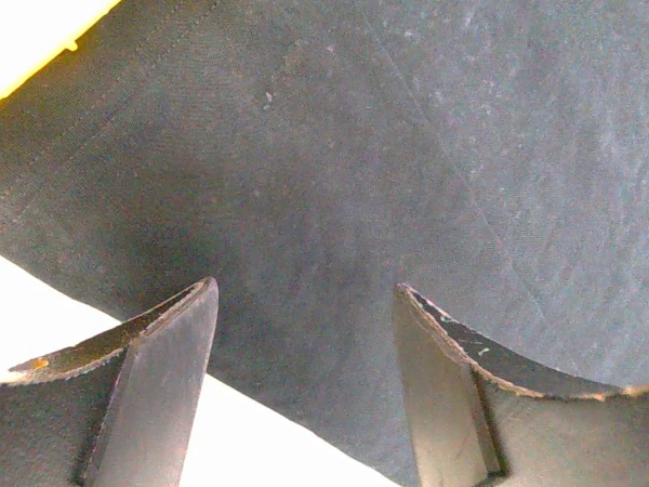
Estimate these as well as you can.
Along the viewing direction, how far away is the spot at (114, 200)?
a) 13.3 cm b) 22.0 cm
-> a)
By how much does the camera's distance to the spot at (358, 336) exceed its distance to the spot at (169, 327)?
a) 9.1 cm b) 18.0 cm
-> a)
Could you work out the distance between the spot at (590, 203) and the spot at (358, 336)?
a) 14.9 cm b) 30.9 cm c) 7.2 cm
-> a)
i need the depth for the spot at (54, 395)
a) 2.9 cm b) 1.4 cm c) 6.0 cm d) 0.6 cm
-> c)
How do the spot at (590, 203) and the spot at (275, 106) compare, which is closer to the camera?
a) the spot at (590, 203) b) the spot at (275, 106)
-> b)
